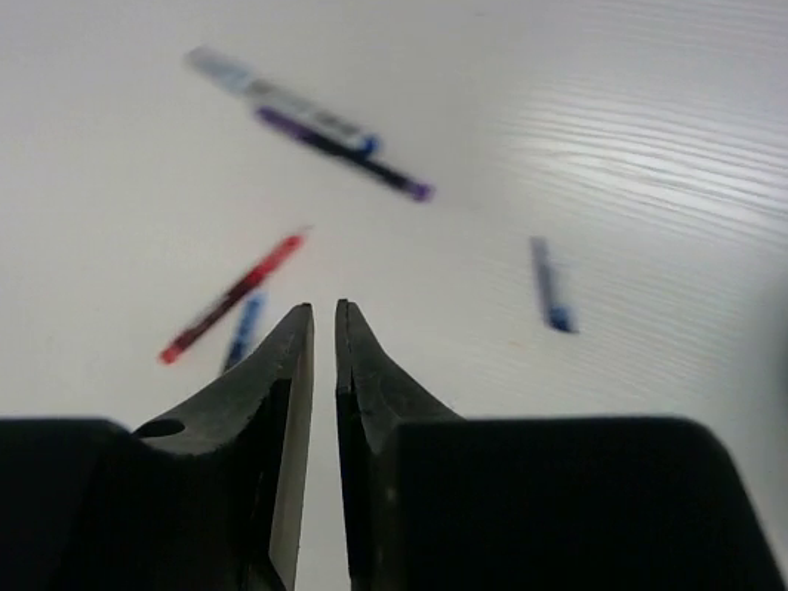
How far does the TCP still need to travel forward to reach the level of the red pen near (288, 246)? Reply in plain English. Counting only the direction the gripper points, the red pen near (288, 246) is ahead of the jaw tips by 134 mm.
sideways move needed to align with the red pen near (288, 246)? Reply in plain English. For the fingers to line up with the red pen near (288, 246), the hand should shift 27 mm to the left.
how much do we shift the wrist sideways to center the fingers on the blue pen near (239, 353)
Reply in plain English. To line the gripper up with the blue pen near (239, 353), it needs to move 14 mm to the left.
